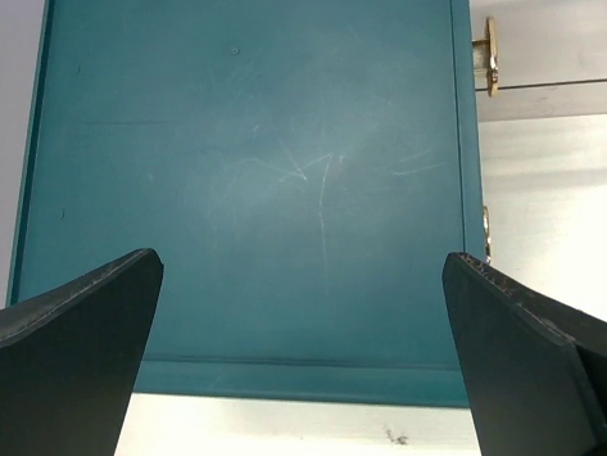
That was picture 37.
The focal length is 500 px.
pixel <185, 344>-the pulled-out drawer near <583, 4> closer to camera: Pixel <185, 344>.
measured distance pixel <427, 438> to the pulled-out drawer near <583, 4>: 40 cm.
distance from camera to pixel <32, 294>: 26 cm.
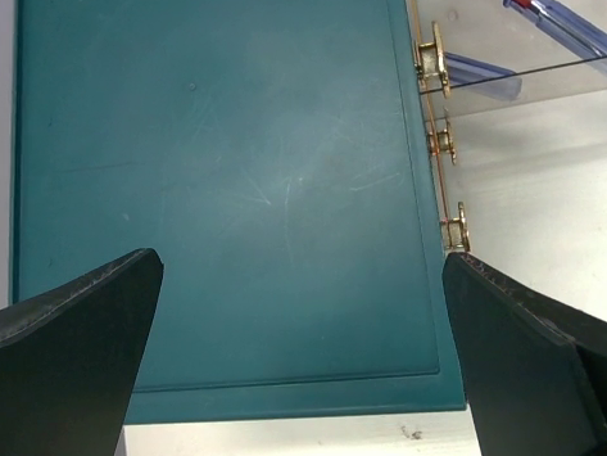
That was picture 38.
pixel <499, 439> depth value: 11 cm.
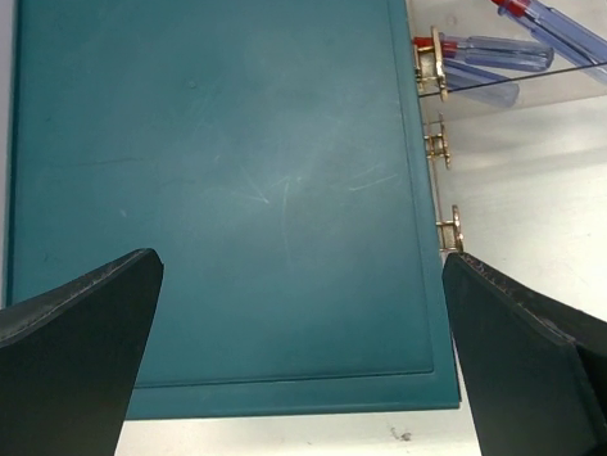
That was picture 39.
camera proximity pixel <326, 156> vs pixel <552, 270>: Pixel <326, 156>.
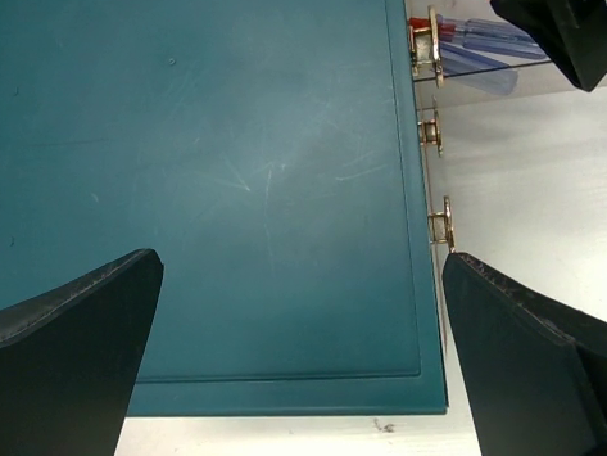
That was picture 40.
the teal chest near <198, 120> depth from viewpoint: 24 cm.
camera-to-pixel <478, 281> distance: 12 cm.
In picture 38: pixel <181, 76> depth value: 26 cm.
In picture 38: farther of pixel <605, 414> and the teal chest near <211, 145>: The teal chest near <211, 145>.
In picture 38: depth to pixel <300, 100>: 24 cm.
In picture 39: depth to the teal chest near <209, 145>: 25 cm.
